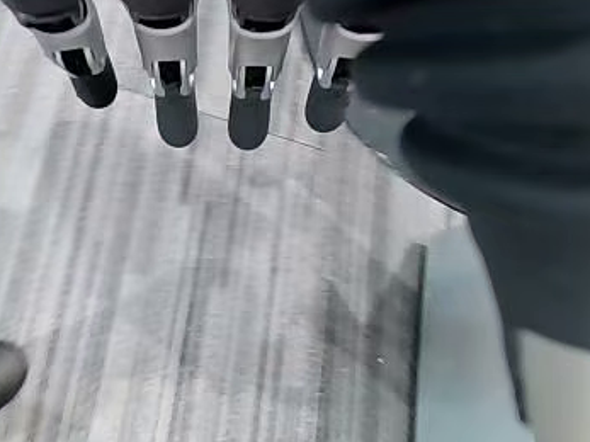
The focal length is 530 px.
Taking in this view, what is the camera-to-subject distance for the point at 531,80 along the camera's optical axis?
0.214 ft

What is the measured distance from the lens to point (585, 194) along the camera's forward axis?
0.277ft

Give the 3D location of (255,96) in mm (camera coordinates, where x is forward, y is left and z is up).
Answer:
(169, 13, 40)

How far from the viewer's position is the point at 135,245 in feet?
1.836

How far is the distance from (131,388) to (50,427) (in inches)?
3.30

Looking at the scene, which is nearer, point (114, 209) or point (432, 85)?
point (432, 85)

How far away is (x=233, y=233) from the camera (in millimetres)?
618

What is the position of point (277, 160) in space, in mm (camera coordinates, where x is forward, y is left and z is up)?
(667, 22, 76)

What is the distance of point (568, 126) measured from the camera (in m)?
0.076

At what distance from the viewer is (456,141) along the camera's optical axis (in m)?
0.087

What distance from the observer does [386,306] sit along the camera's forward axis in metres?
0.693

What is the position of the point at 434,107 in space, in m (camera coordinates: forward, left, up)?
(0.080, -0.020, 0.017)

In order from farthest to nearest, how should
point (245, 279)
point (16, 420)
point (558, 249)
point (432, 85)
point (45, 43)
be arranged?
point (245, 279) → point (16, 420) → point (45, 43) → point (558, 249) → point (432, 85)

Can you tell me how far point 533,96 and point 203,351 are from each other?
1.785 feet

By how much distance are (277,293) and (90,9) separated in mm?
523

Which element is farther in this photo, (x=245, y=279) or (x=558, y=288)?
(x=245, y=279)

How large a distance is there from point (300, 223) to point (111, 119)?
258 mm

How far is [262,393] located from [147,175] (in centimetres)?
27.6

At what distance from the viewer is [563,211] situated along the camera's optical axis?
8.8cm

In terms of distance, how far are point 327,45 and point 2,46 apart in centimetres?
55.6

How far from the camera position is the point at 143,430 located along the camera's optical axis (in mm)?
528

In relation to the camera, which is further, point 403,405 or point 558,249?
point 403,405

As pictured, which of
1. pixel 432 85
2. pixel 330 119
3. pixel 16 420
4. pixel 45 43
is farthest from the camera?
pixel 16 420
